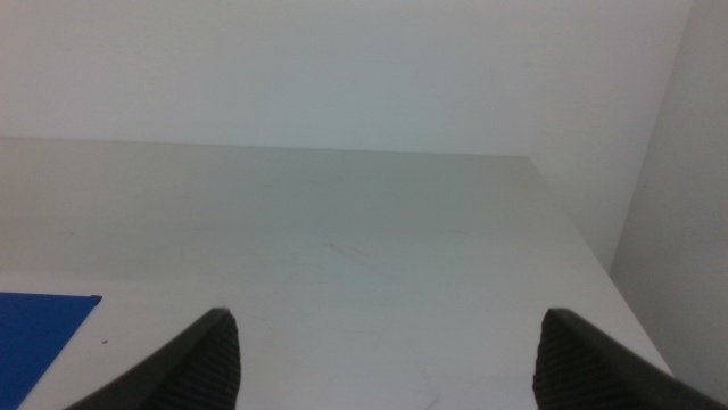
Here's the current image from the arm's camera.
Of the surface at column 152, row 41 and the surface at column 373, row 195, the surface at column 373, row 195 is lower.
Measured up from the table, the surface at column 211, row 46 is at 12.1 cm.
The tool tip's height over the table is 16.6 cm.
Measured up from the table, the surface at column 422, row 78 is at 9.8 cm.
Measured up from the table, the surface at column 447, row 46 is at 13.6 cm.
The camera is 24.8 cm above the table.
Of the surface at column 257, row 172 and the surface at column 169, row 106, the surface at column 169, row 106 is higher.
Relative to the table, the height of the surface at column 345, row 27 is 15.2 cm.
